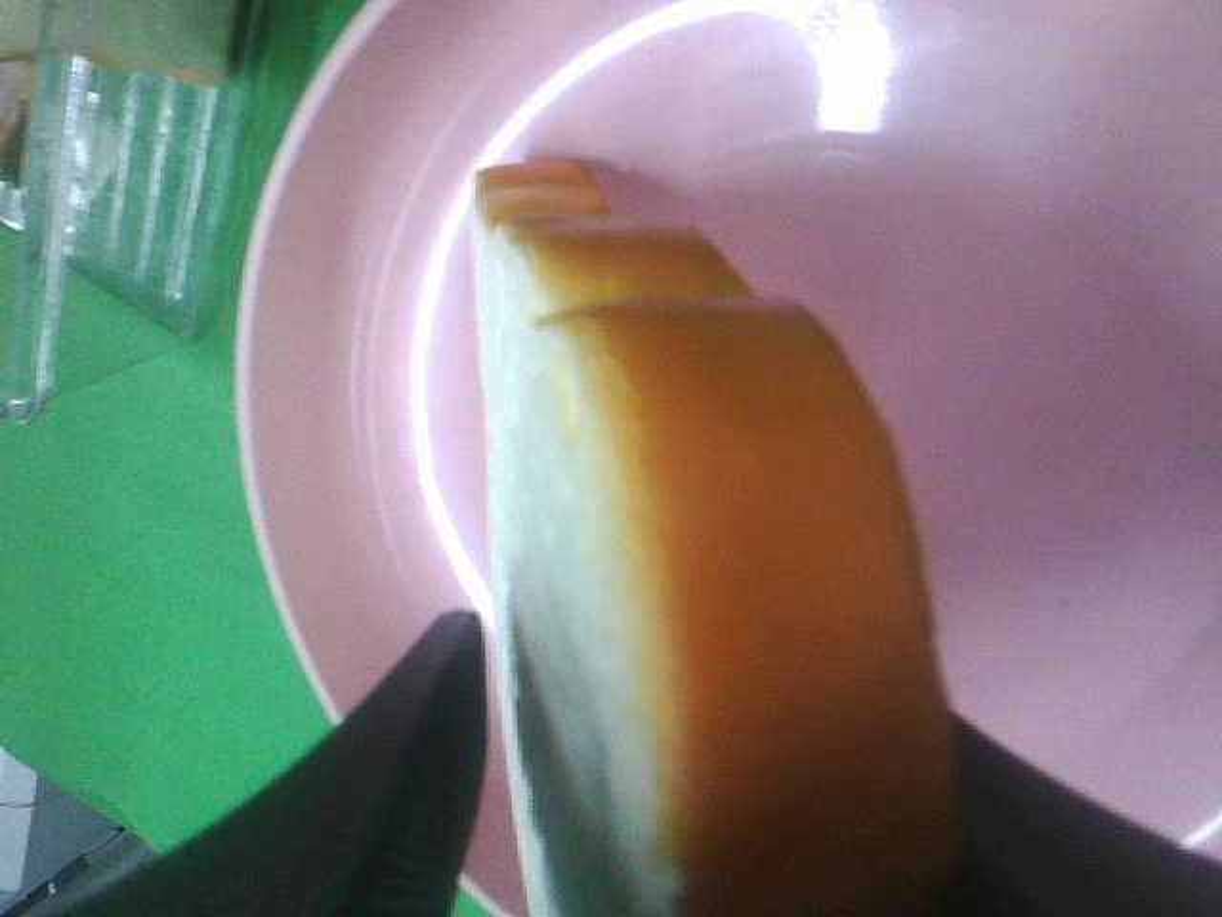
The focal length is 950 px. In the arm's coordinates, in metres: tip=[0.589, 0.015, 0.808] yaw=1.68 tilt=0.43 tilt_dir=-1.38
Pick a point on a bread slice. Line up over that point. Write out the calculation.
Bread slice: at (728, 715)
Going straight down, the gripper lands at: (752, 466)
Error right in the picture: about 0.026 m (as if seen from straight overhead; perspective puts the point's pixel left of the landing spot)
Error up in the picture: about 0.035 m (as if seen from straight overhead; perspective puts the point's pixel below the landing spot)
Picture right, in the arm's axes = (cos(yaw), sin(yaw)) = (cos(1.68), sin(1.68)) = (-0.109, 0.994)
Picture up, in the arm's axes = (-sin(yaw), cos(yaw)) = (-0.994, -0.109)
Move = error right * picture right + error up * picture up = 0.026 * (-0.109, 0.994) + 0.035 * (-0.994, -0.109) = (-0.038, 0.022) m
New position = tip + move = (0.589, 0.015) + (-0.038, 0.022) = (0.551, 0.037) m
Length of the move = sqrt((-0.038)^2 + 0.022^2) = 0.044 m
Already lined up (within 0.02 m)? 0.044 >= 0.02, so no
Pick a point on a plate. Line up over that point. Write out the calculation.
Plate: at (982, 182)
Going straight down, the gripper lands at: (752, 466)
Error right in the picture: about 0.031 m
Error up in the picture: about 0.054 m
Picture right, in the arm's axes = (cos(yaw), sin(yaw)) = (cos(1.68), sin(1.68)) = (-0.109, 0.994)
Picture up, in the arm's axes = (-sin(yaw), cos(yaw)) = (-0.994, -0.109)
Move = error right * picture right + error up * picture up = 0.031 * (-0.109, 0.994) + 0.054 * (-0.994, -0.109) = (-0.057, 0.025) m
New position = tip + move = (0.589, 0.015) + (-0.057, 0.025) = (0.532, 0.040) m
Length of the move = sqrt((-0.057)^2 + 0.025^2) = 0.062 m
Already lined up (within 0.02 m)? 0.062 >= 0.02, so no
